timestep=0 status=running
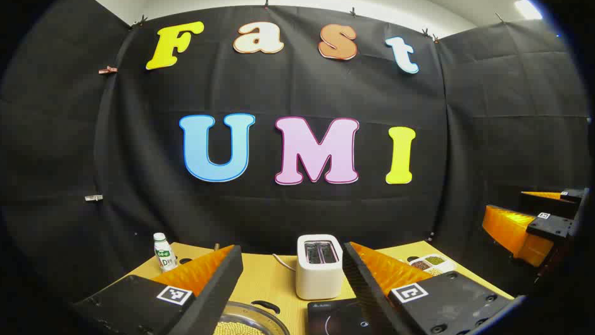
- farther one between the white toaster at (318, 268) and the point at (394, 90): the point at (394, 90)
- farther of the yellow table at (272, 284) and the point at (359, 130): the point at (359, 130)
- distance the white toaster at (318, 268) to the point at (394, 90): 85.4 cm
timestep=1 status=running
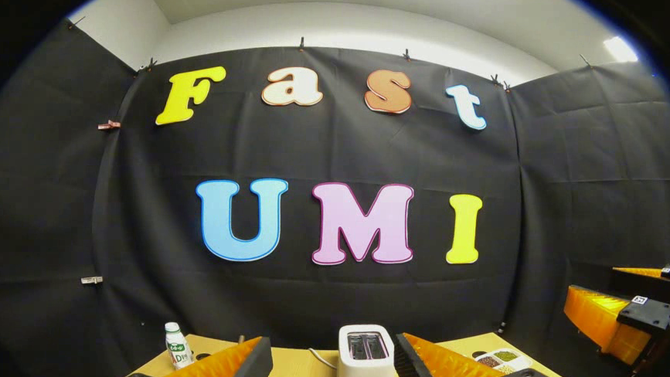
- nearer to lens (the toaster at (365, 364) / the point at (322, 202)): the toaster at (365, 364)
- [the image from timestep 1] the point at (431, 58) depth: 94.2 cm
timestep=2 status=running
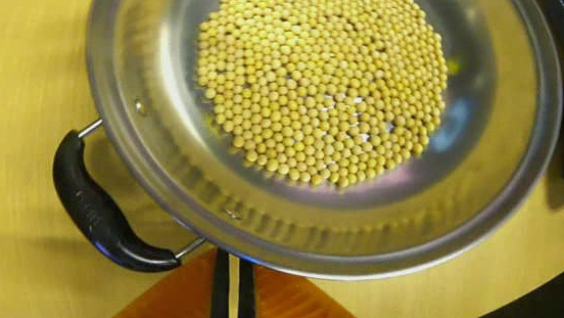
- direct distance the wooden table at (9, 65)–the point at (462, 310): 40.9 cm
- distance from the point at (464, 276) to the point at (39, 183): 30.5 cm
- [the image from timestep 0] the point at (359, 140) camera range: 82.1 cm
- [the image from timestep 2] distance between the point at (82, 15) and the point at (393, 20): 23.5 cm
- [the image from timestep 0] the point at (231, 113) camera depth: 76.9 cm
